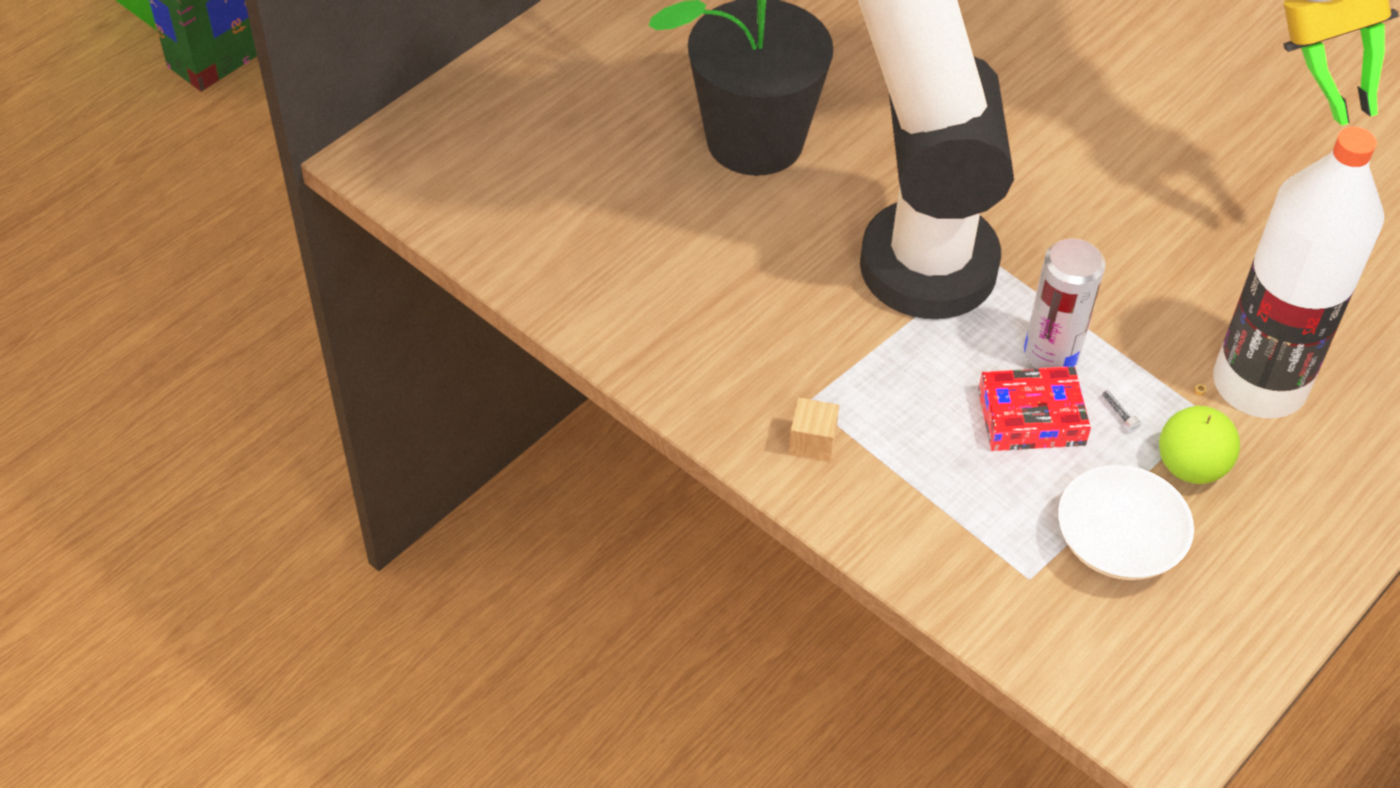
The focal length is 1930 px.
### For this image, determine the depth of the box @ 1033,408. (in centimetres)
173 centimeters.

### At what distance from the camera does the cube @ 813,429 appear (centimetres)?
170 centimeters.

### Estimate depth: the bowl @ 1125,522. (in centimetres)
168 centimeters.

### How far back from the lens is the bottle @ 1301,280 (centimetres)?
161 centimeters.

### What's the spatial distance between the cube @ 813,429 and the bowl @ 1125,522 (centimetres)?
28 centimeters.

### What's the distance between the box @ 1033,408 and the bottle @ 1301,280 (centimetres)?
26 centimeters.

